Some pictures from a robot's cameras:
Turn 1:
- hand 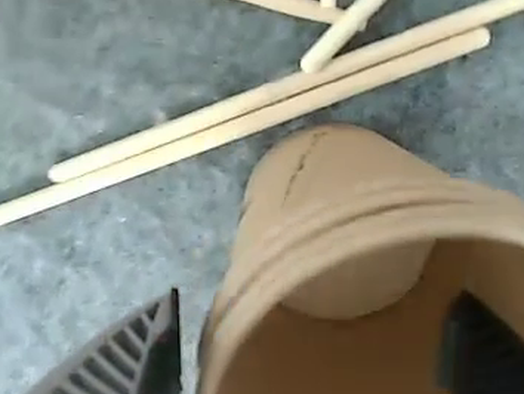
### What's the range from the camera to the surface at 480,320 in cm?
11.6

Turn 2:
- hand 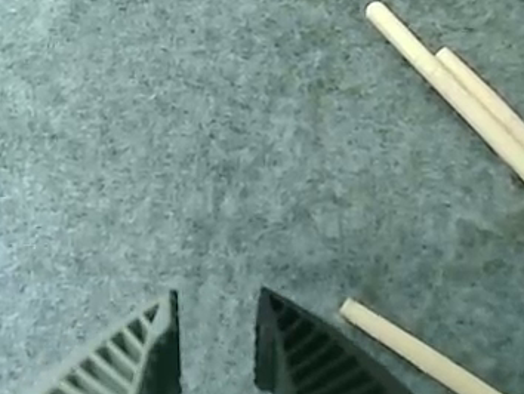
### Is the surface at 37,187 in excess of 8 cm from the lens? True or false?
true

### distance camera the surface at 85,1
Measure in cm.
20.0

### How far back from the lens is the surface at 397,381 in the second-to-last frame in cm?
16.9

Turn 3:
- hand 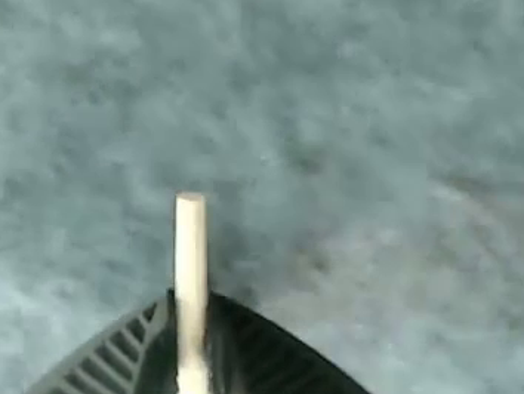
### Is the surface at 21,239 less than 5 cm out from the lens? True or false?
false

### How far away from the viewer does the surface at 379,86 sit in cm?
11.1

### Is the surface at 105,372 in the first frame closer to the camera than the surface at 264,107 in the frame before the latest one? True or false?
true

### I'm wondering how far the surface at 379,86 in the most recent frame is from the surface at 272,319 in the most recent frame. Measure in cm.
4.9

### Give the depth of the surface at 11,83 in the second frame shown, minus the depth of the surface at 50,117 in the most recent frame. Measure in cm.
8.8

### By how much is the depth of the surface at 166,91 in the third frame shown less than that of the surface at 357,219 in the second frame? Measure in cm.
7.0

